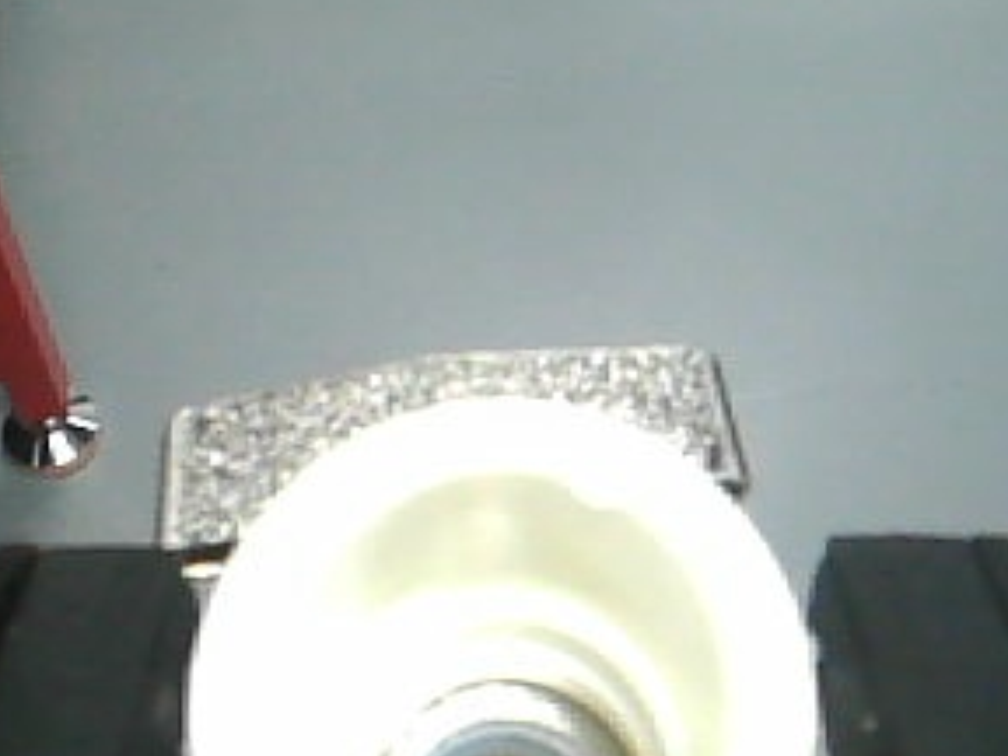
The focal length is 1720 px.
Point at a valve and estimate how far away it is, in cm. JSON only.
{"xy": [498, 740], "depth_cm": 13.8}
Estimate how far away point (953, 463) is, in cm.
140.0
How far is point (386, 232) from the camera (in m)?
1.555
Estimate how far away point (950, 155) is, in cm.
159.7
